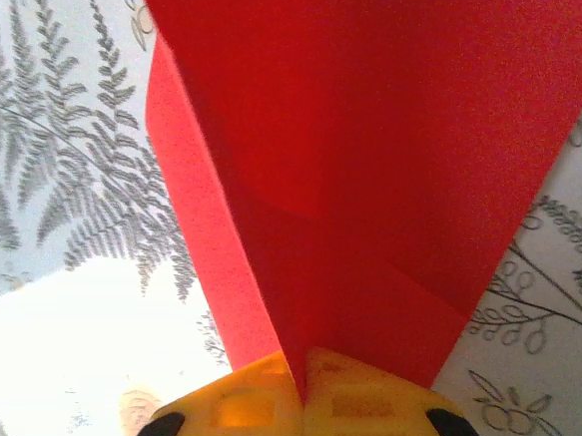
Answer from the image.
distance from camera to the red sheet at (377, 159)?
7.3 centimeters
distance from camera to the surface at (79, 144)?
13.6 centimeters
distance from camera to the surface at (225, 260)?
10.4 centimeters
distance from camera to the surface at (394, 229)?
7.5 centimeters
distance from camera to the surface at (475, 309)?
7.4 centimeters
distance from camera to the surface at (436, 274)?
7.4 centimeters
